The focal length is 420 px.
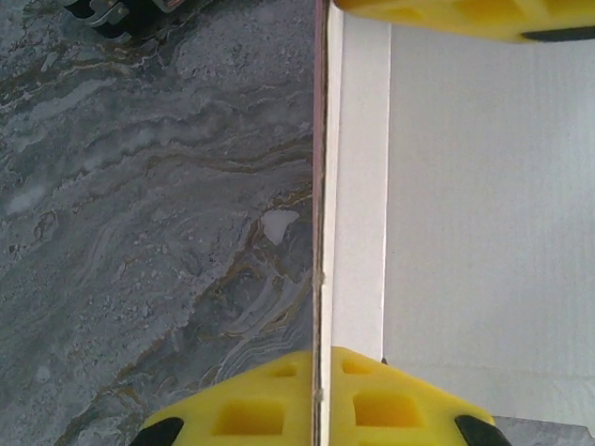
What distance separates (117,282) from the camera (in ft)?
0.856

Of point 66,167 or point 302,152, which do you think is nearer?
point 302,152

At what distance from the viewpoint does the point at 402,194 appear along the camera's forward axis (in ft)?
0.696

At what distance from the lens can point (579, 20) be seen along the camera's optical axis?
64 millimetres

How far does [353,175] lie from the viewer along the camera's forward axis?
8.64 inches

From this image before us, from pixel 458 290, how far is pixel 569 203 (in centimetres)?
6.5

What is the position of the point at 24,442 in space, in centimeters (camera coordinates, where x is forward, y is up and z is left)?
(26.8, -13.8, 17.1)

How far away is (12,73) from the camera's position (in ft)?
0.984

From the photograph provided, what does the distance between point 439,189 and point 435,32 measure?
0.084m

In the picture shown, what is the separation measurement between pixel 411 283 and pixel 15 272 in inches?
10.05

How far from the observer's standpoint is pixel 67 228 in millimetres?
275

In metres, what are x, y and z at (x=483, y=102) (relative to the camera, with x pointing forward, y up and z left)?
(0.206, 0.061, -0.093)

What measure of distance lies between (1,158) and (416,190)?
281 millimetres

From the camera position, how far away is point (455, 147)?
0.207 m

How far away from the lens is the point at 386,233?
8.37 inches

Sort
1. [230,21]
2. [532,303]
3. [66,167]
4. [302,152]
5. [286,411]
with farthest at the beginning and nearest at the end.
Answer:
[66,167] → [230,21] → [302,152] → [532,303] → [286,411]

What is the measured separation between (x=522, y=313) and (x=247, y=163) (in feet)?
0.537

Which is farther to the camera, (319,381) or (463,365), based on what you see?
(463,365)

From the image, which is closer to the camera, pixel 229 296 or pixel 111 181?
pixel 229 296

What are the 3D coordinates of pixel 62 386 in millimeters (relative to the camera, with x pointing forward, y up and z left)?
(264, -102, 146)

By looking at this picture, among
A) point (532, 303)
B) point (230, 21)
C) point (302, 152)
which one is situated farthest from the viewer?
point (230, 21)

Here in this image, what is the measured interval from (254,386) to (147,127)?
0.229 metres

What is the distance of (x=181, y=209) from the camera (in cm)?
25.4
